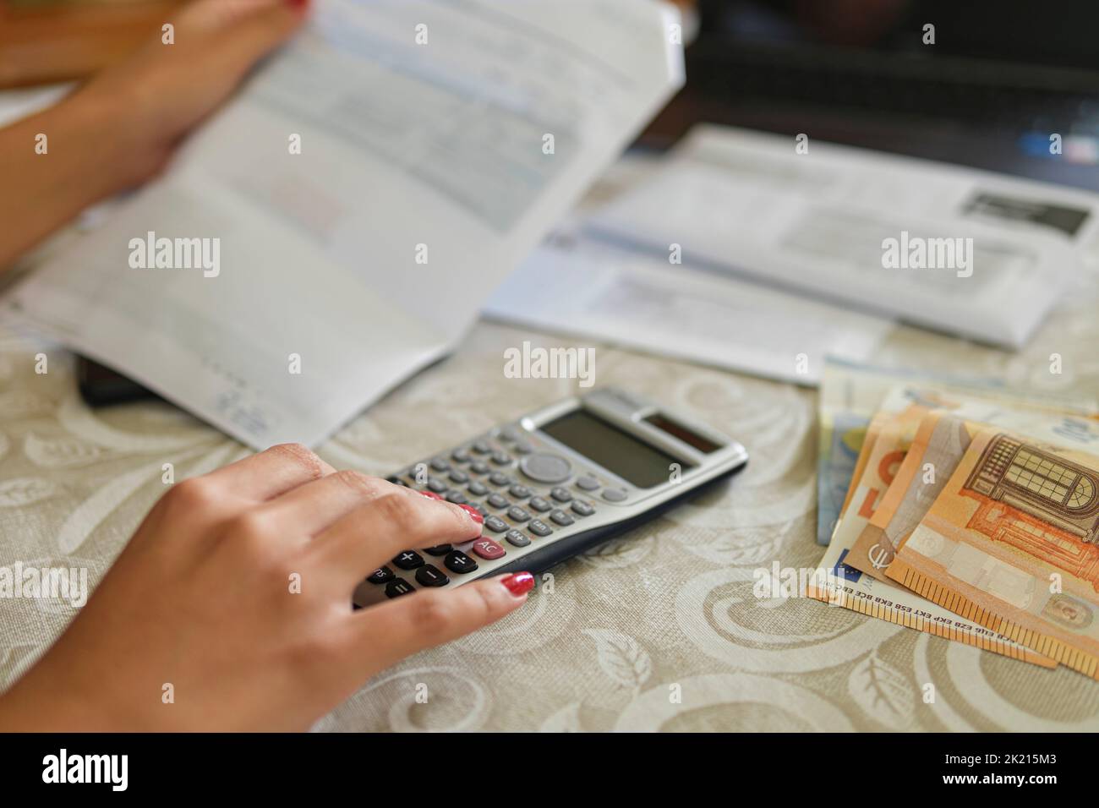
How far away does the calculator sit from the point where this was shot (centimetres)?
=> 48.3 cm
